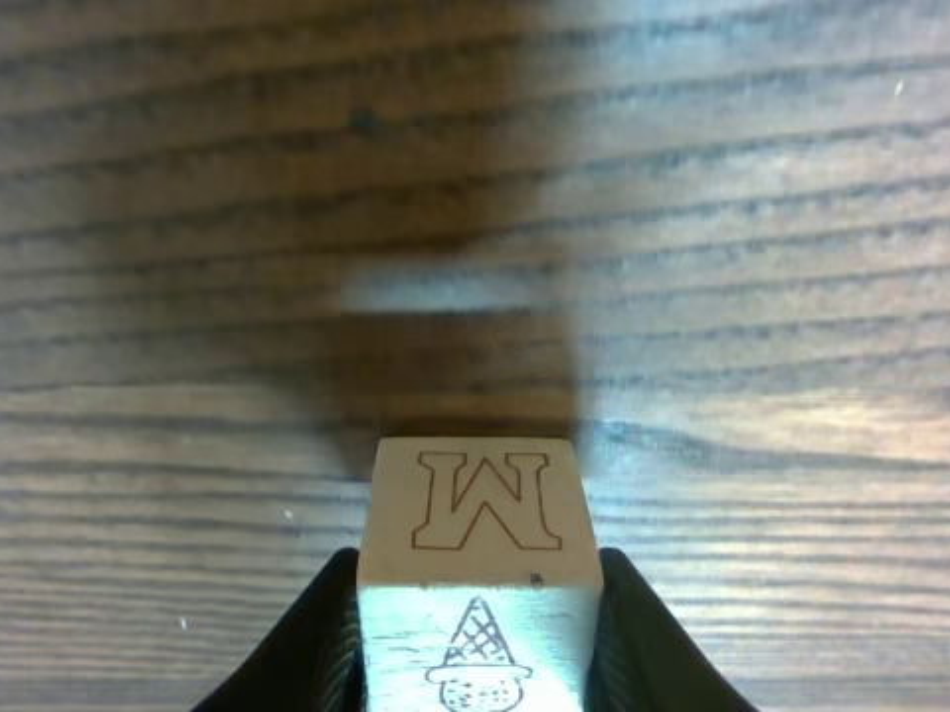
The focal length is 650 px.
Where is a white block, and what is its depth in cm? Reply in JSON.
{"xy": [477, 572], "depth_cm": 7.9}
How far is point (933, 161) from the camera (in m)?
0.081
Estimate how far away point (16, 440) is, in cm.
10.2
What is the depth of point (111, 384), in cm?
9.7
